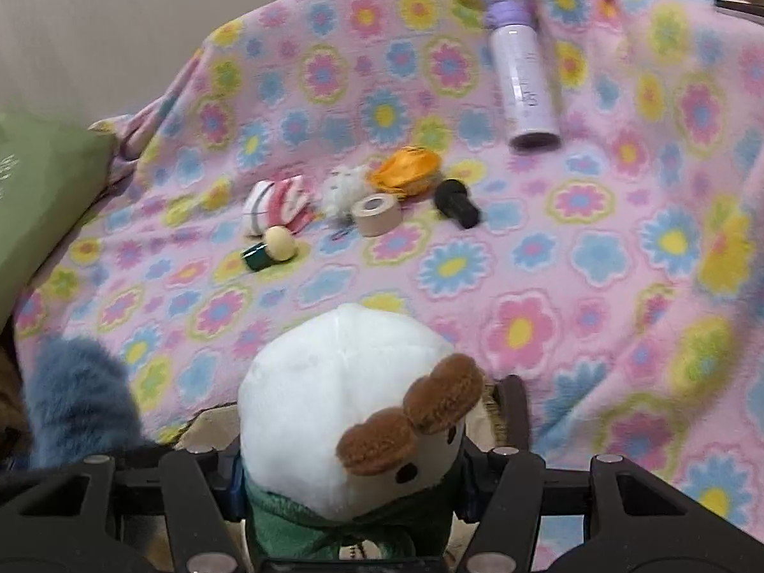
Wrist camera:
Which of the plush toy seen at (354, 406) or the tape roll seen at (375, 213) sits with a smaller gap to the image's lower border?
the plush toy
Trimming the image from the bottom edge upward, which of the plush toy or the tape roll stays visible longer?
the tape roll
